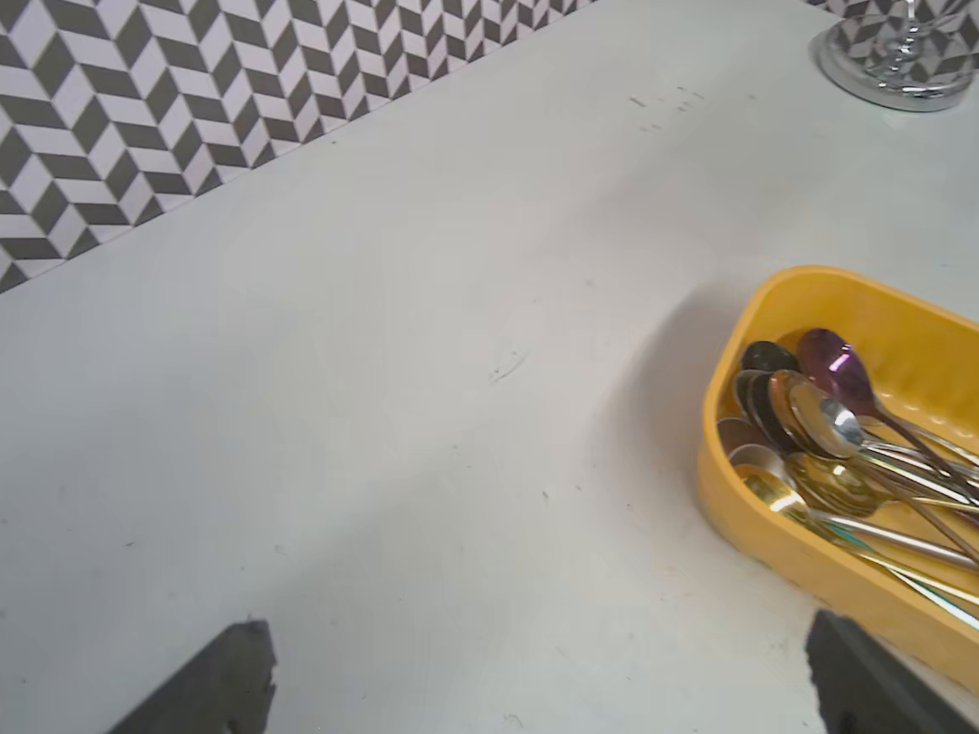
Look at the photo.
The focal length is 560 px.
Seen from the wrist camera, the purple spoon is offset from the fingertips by 19.4 centimetres to the right.
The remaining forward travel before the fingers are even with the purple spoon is 22.0 centimetres.
